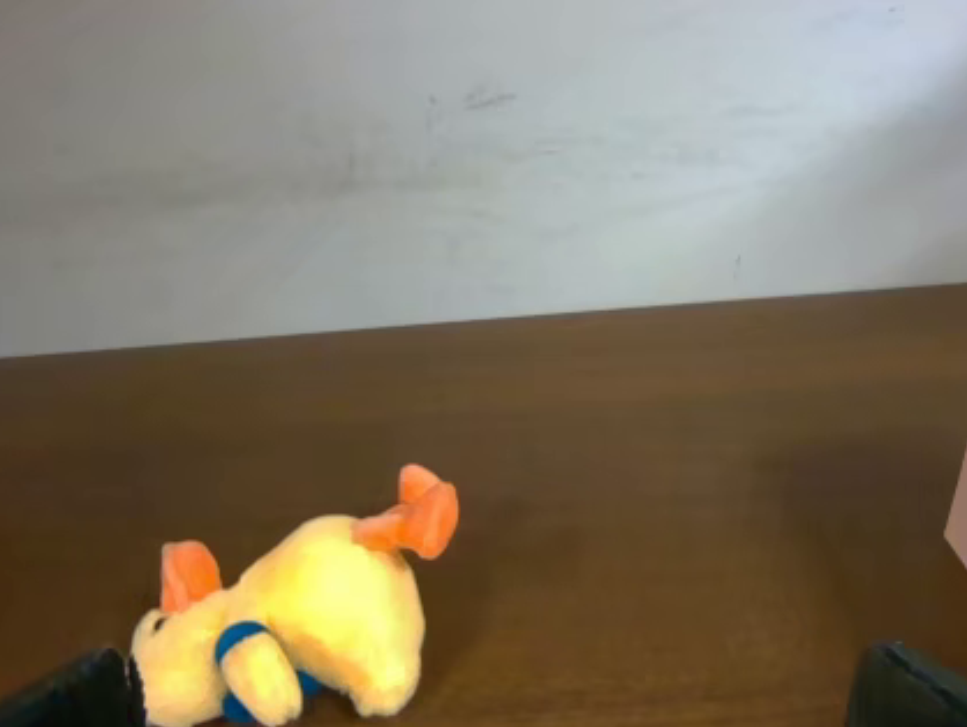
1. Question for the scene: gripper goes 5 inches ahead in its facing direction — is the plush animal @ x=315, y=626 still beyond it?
yes
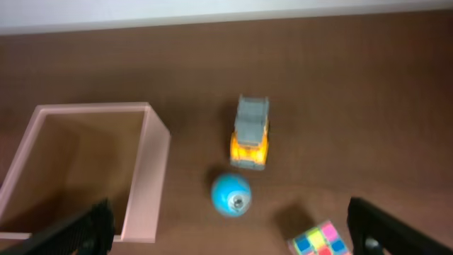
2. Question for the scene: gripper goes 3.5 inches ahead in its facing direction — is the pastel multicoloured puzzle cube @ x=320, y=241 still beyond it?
yes
